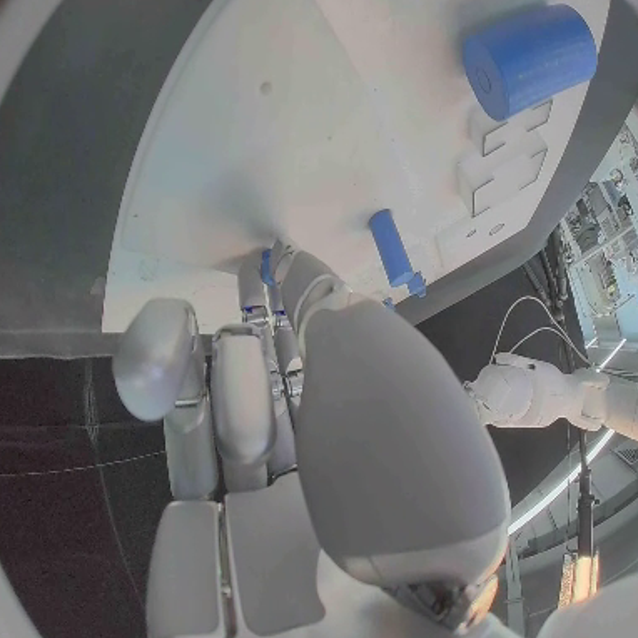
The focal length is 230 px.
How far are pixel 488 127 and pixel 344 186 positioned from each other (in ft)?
0.299

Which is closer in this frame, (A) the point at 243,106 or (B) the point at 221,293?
(A) the point at 243,106

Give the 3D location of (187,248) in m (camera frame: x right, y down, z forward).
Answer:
(-0.078, -0.034, 0.120)

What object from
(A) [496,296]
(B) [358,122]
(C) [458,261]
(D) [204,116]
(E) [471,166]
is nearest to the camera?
(D) [204,116]

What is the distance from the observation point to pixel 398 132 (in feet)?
0.320

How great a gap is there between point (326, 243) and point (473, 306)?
696 millimetres

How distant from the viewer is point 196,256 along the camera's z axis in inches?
5.05

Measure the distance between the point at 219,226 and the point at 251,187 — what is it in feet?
0.089

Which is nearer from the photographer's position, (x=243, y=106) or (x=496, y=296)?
(x=243, y=106)

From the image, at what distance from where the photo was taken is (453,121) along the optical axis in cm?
9.3

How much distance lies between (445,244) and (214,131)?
0.238m

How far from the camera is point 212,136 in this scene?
0.075 meters

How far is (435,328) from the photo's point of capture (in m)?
0.707

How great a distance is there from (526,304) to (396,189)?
2.502 ft

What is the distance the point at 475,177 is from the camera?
117 mm

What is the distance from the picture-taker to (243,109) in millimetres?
71

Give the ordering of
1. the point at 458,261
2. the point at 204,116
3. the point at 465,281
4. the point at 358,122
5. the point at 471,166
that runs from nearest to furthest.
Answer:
the point at 204,116
the point at 358,122
the point at 471,166
the point at 458,261
the point at 465,281

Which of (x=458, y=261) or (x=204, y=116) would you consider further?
(x=458, y=261)

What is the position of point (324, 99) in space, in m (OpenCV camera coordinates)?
(0.001, -0.072, 0.076)

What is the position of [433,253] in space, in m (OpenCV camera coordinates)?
(0.131, -0.063, 0.235)

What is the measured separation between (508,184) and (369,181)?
4.47 inches

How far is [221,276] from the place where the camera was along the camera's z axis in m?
0.160

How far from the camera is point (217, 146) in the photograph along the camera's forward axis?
7.9cm
